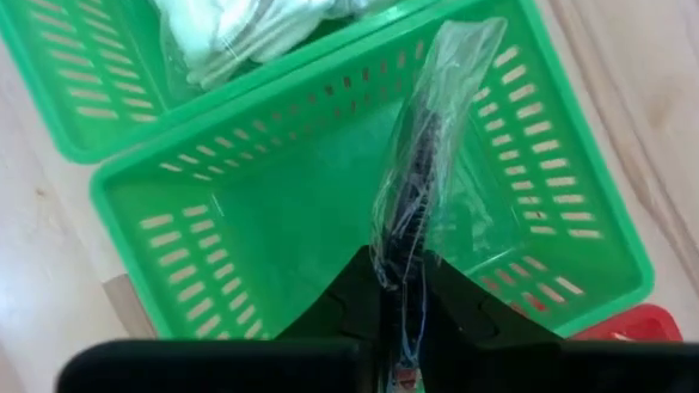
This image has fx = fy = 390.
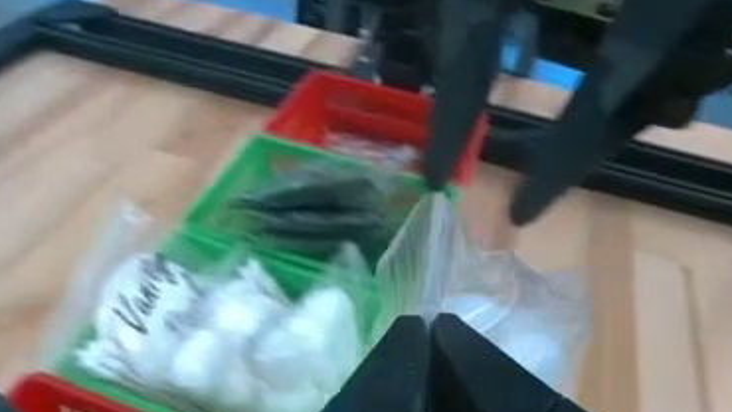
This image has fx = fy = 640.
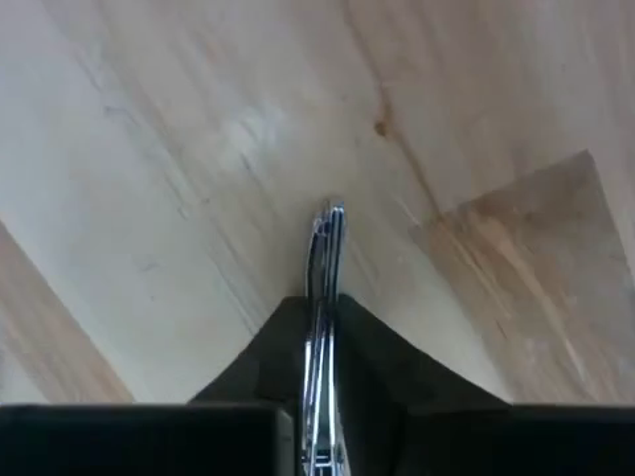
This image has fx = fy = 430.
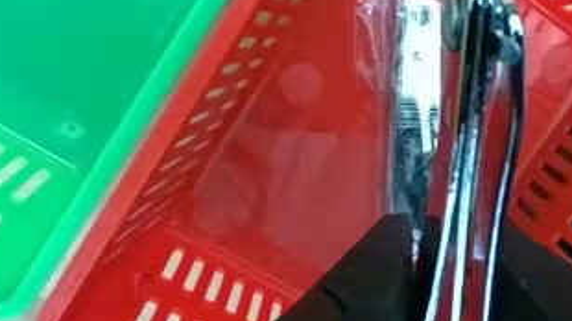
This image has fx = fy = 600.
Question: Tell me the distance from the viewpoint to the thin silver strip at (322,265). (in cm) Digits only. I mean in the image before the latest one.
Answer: 9.8

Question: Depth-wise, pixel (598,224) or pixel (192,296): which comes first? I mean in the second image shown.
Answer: pixel (192,296)

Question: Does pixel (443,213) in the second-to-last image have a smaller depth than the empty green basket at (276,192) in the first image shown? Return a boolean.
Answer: true

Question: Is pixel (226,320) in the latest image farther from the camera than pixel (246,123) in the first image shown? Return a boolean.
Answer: true

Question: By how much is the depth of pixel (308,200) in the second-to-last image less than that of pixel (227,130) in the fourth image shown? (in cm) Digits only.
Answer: 9.4

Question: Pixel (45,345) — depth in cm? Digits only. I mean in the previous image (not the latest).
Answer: 11.1

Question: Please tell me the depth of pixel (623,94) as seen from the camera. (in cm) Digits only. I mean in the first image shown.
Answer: 17.6

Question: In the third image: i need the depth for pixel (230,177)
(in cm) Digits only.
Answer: 9.3

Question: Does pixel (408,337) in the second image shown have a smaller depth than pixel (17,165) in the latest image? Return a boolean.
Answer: true

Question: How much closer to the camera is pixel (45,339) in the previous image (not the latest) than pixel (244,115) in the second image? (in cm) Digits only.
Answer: 47.9

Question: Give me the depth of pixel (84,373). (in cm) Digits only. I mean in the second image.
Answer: 28.4

